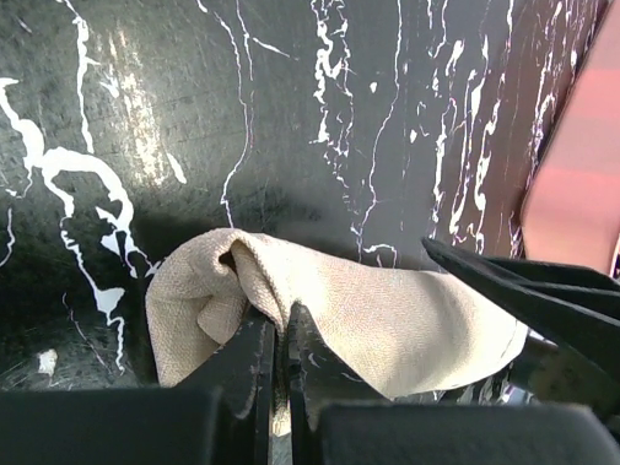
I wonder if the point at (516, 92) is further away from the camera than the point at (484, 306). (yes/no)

yes

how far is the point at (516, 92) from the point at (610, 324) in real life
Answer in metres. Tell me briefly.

About 0.245 m.

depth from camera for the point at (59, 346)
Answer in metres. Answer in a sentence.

The camera is 0.116 m from the point at (59, 346).

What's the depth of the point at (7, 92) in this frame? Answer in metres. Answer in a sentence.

The depth is 0.093 m.

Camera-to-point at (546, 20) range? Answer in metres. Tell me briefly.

0.369 m or so.

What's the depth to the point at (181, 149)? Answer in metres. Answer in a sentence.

That's 0.131 m.

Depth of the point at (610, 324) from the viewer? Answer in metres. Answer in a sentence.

Its depth is about 0.156 m.

